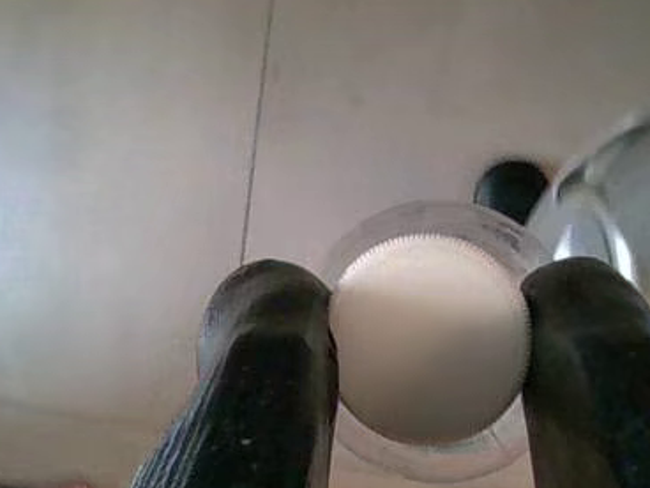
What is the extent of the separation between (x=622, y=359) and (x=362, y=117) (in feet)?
1.968

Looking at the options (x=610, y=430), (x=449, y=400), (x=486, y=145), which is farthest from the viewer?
(x=486, y=145)

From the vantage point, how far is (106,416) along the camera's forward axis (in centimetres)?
71.6

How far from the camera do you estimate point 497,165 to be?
62.9cm

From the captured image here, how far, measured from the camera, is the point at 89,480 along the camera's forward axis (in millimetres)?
725

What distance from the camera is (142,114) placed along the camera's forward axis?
695 millimetres

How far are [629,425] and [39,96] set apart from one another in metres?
0.737

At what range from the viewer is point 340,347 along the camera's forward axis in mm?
91

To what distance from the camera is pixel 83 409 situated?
0.720 metres

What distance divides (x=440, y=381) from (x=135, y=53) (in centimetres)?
66.9

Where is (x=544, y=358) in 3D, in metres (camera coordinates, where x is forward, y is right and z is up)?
(0.082, 0.026, -0.013)

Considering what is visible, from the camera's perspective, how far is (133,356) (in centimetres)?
70.7

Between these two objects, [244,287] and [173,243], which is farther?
[173,243]

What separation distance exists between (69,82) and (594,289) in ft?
2.309

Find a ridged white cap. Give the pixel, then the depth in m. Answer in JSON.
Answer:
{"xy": [426, 336], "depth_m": 0.091}

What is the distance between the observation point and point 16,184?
720mm

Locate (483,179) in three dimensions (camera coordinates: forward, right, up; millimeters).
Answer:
(631, 140, 57)

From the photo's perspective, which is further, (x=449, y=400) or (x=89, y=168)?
(x=89, y=168)
